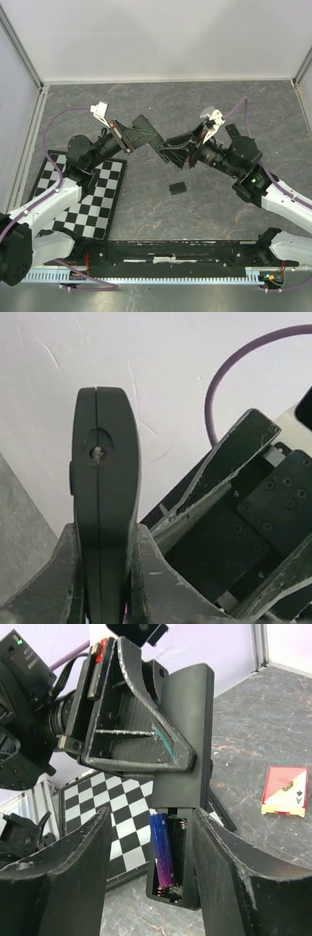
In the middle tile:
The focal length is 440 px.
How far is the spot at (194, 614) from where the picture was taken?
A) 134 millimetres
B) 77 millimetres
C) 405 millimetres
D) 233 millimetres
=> B)
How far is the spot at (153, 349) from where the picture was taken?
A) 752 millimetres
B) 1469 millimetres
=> A)
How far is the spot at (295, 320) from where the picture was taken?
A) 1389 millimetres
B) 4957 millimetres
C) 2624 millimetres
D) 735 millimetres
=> D)
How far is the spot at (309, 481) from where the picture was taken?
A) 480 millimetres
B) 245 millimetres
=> B)
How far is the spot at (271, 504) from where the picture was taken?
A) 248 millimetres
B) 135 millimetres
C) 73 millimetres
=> A)
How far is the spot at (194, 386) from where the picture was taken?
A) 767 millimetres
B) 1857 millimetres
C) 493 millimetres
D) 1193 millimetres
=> A)
